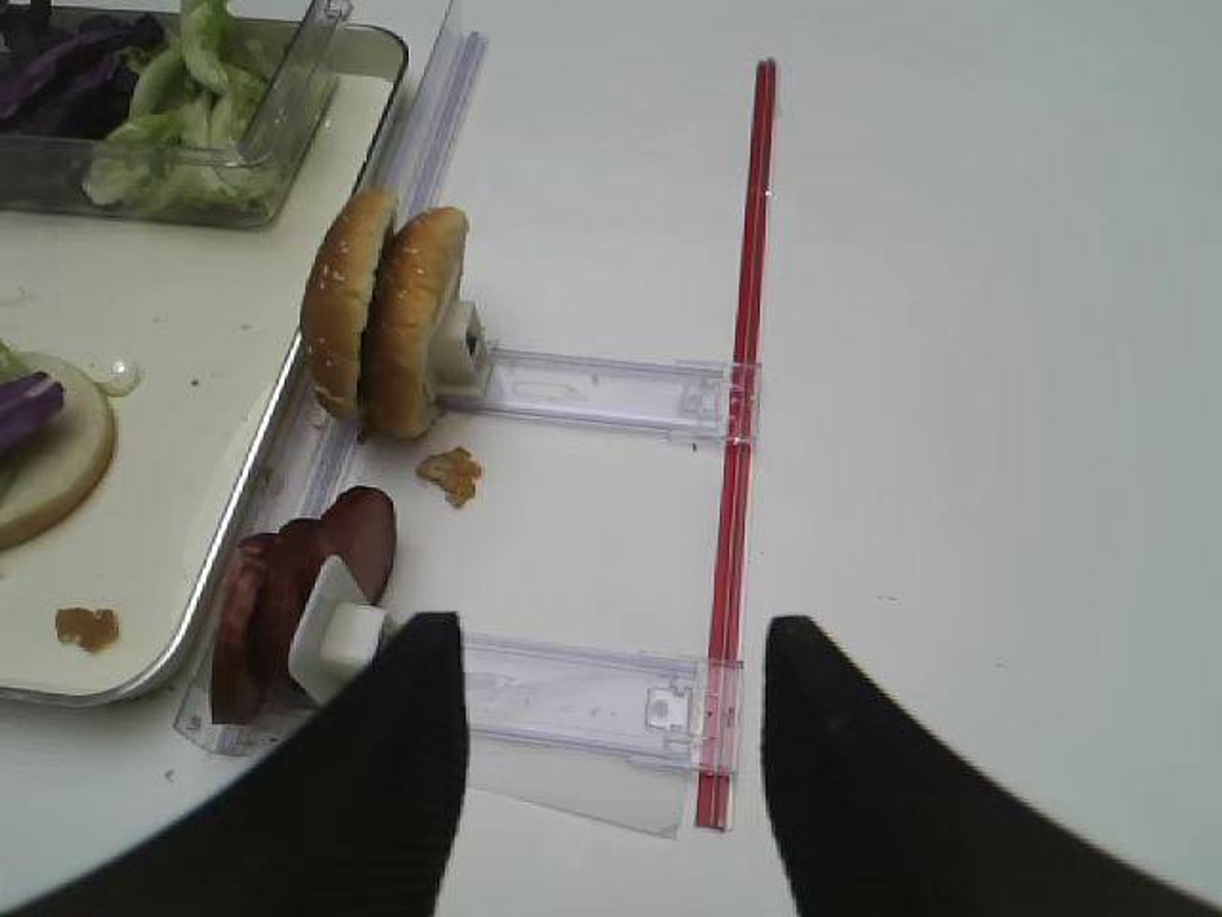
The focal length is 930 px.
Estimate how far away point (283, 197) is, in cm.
45.7
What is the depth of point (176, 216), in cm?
44.5
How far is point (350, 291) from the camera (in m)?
0.311
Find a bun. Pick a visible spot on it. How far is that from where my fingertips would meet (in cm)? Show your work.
Where the fingertips would meet: at (614, 687), depth: about 11.9 cm
Bun: at (340, 281), depth: about 31.1 cm
Ahead = object depth - fingertip depth = 31.1 - 11.9 = 19.2 cm
Right of the fingertips: about -9.1 cm
Down from the fingertips: about -8.2 cm
Total distance = sqrt(ahead^2 + right^2 + down^2) = sqrt(19.2^2 + (-9.1)^2 + (-8.2)^2) = 22.8 cm
